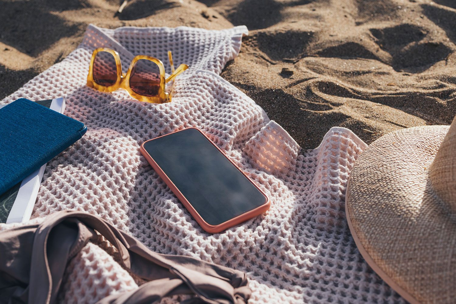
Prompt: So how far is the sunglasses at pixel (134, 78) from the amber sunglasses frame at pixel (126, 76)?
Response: It comes to 1.5 centimeters.

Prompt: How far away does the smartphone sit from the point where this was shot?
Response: The smartphone sits about 57.5 centimeters away.

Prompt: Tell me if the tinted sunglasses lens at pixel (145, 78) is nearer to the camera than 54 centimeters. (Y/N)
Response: N

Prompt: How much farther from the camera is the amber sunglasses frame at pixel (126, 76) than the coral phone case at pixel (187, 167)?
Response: It's 11.5 centimeters farther away.

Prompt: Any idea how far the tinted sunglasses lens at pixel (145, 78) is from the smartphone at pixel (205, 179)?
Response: About 19.0 centimeters.

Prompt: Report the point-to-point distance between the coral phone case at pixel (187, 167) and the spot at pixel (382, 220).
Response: Looks like 21.4 centimeters.

